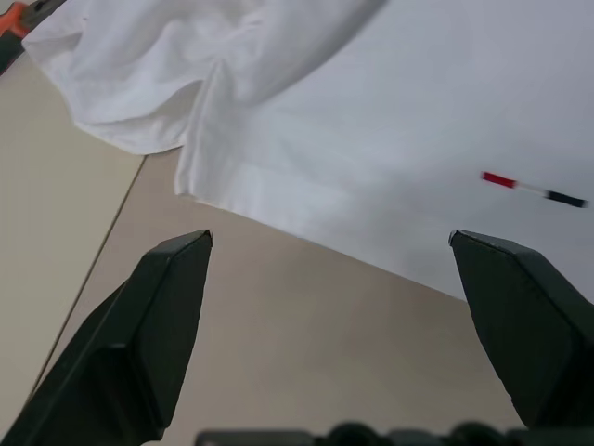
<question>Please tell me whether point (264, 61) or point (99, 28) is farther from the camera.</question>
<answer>point (99, 28)</answer>
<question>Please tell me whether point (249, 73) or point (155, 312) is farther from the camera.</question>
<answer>point (249, 73)</answer>
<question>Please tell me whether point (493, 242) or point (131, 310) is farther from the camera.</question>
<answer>point (493, 242)</answer>
